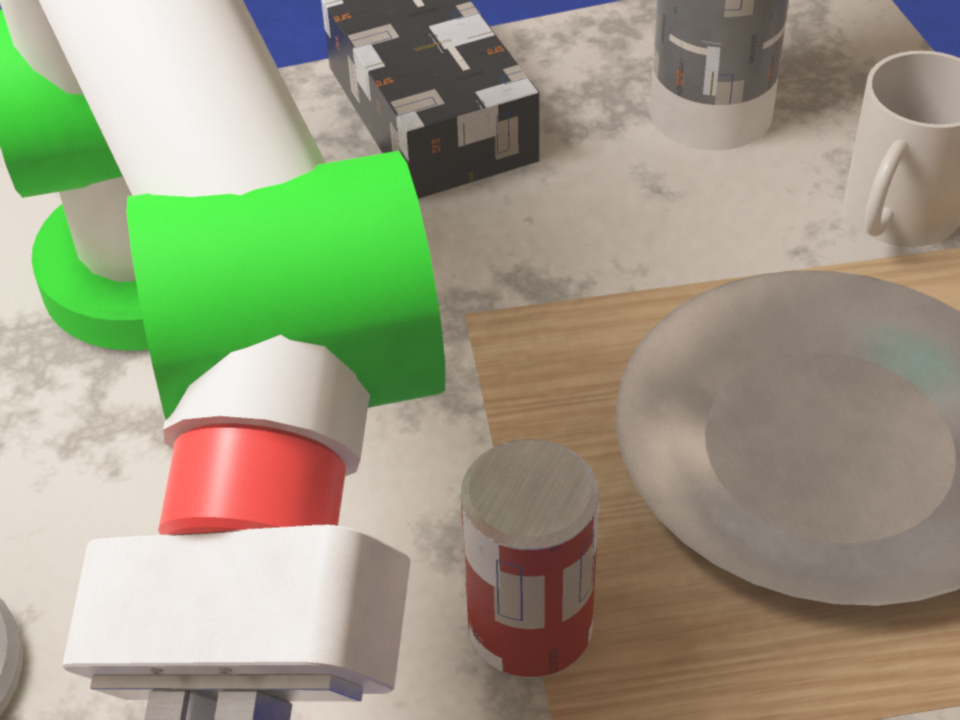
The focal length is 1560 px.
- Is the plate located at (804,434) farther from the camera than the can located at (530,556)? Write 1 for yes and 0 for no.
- 1
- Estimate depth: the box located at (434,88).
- 1.050 metres
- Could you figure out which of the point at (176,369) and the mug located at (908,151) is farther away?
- The mug located at (908,151)
